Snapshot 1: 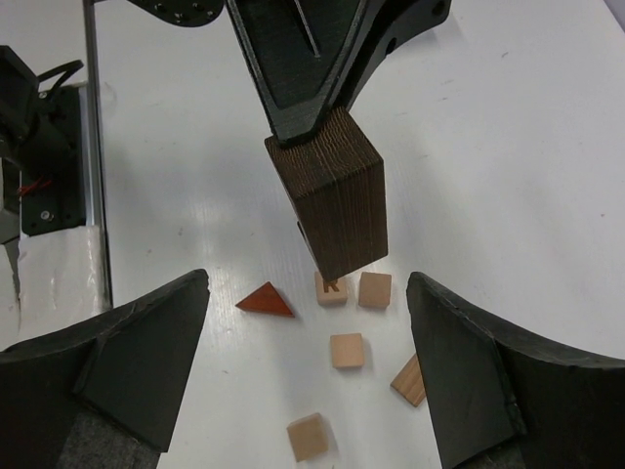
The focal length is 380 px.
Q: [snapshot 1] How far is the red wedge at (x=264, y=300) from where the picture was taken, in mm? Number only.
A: 383
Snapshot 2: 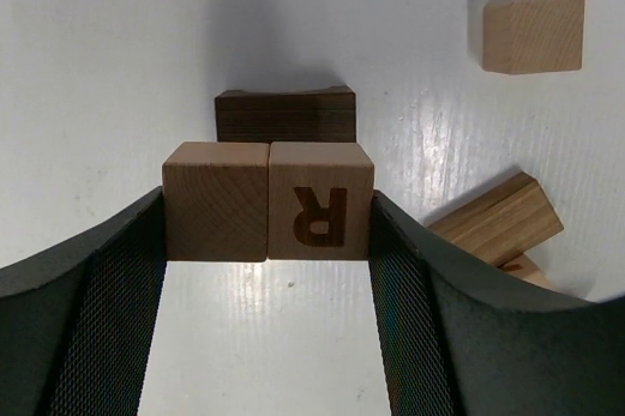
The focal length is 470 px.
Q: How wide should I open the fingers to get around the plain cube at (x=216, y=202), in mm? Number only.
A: 29
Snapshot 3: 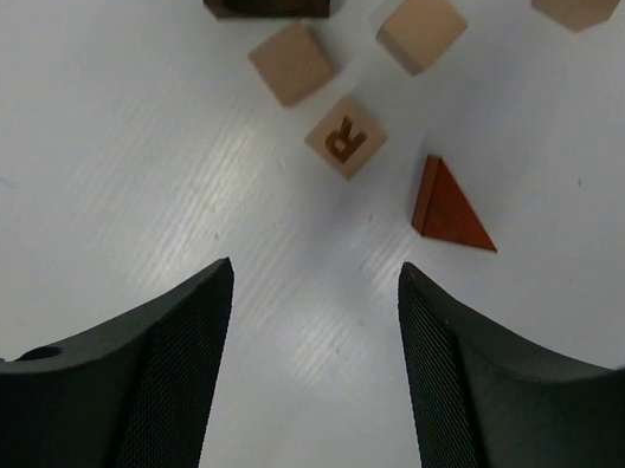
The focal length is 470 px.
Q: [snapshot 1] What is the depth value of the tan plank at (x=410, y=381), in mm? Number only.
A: 364
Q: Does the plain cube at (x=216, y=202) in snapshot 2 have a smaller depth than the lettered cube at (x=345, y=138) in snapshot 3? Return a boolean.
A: True
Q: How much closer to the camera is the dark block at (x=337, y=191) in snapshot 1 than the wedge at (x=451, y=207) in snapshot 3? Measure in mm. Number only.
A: 121
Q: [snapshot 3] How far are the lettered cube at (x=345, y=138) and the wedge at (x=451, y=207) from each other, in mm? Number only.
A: 64
